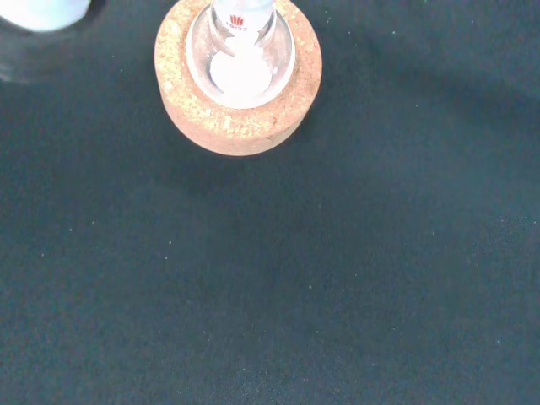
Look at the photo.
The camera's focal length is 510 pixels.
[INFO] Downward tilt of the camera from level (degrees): 77°
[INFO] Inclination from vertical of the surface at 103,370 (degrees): 90°
